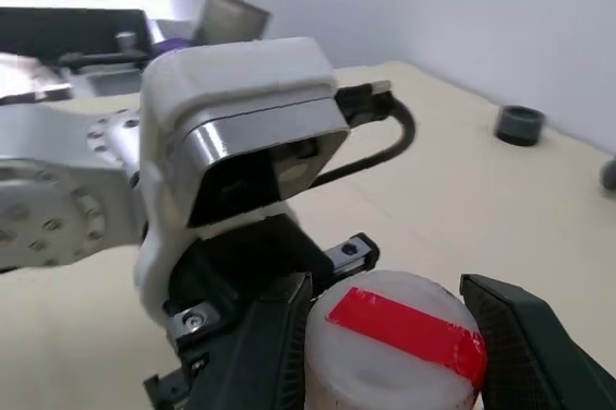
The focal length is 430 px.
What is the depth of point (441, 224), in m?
0.41
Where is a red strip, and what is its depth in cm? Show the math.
Pixel: (390, 323)
Edges: (342, 299), (485, 364)
Size in pixels = √((485 − 342)² + (364 − 299)²) = 157 px
True size ≈ 3.1 cm
Depth = focal length × true size / size in pixels = 430 × 3.1 / 157 = 8.5 cm
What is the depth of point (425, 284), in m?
0.09
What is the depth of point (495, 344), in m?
0.08
